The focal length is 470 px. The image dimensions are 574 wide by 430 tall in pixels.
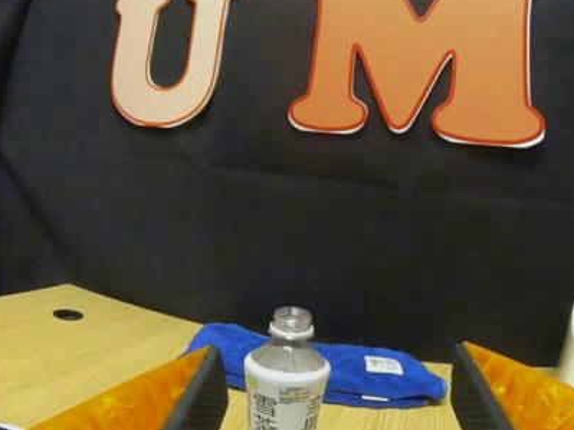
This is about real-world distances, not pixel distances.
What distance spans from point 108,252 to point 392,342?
51.1 centimetres

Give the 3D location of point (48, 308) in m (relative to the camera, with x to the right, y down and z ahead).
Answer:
(-0.405, 0.191, 0.696)

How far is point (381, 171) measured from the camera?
22.59 inches

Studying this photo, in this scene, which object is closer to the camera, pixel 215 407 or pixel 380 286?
pixel 215 407

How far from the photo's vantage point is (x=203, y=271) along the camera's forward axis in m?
0.72

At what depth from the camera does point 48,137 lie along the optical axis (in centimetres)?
85.6

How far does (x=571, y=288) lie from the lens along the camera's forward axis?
19.38 inches

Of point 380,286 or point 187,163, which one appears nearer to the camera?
point 380,286

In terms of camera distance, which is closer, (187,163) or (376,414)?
(376,414)

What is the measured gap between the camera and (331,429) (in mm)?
447

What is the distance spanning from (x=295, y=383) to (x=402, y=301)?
0.35 metres

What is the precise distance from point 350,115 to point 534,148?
240 mm

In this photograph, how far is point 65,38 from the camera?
2.778 feet

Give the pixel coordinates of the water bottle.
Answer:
(287,412)

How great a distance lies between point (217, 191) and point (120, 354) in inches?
12.07

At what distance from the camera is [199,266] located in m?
0.72

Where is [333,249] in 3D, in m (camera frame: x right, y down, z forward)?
(0.061, 0.054, 0.620)

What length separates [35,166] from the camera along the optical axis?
34.41 inches
